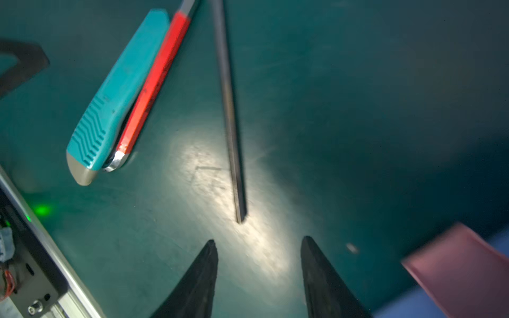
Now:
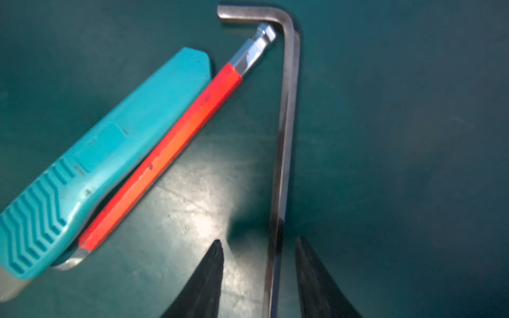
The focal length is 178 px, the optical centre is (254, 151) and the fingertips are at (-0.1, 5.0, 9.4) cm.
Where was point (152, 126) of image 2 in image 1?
[141, 64]
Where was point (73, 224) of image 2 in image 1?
[110, 133]
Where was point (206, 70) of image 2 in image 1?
[166, 20]
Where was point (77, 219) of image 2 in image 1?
[111, 130]
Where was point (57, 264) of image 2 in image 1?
[108, 162]
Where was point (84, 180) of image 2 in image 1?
[110, 105]
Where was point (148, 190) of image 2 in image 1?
[150, 109]
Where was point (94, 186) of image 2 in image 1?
[116, 108]
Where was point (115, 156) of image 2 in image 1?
[124, 87]
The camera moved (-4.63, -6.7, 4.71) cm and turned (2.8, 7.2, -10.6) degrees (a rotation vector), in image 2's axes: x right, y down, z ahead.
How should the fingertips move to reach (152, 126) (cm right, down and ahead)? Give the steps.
Match in image 1: (141, 64)
Lens distortion: small, but non-square pixels can throw off triangulation
Depth by eye ≈ 9.1 cm
Right of the camera = (x − centre x) × depth / focal length = (152 − 254) × 9.1 / 178 = -5.2 cm
Down from the camera = (y − centre y) × depth / focal length = (126 − 151) × 9.1 / 178 = -1.3 cm
From the fingertips = (right, down, depth) − fingertips = (-5.2, -1.3, 9.1) − (-0.1, 5.0, 9.4) = (-5.1, -6.3, -0.3) cm
Is that point where the fingertips would close? no
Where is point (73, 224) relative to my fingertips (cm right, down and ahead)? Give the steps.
Match in image 1: (110, 133)
Lens distortion: small
Corrected for the turn = (110, 133) rotated by (-2.8, -7.2, 10.6) degrees = (76, 109)
Disparity in y = 109 − 224 = -115 px
Pixels from centre = 109 − 151 = -42 px
Depth = (focal length × move down − pixels from centre × move ahead) / disparity = (178 × (-6.7) − (-42) × 4.71) / (-115) = (-1192.6 − (-197.82)) / (-115) = -994.78 / (-115) = 8.7 cm
Right of the camera ≈ -8.9 cm
Down from the camera ≈ 3.3 cm
From the fingertips = (right, down, depth) − fingertips = (-8.9, 3.3, 8.7) − (-0.1, 5.0, 9.4) = (-8.8, -1.7, -0.7) cm
Is that point where the fingertips would close? no
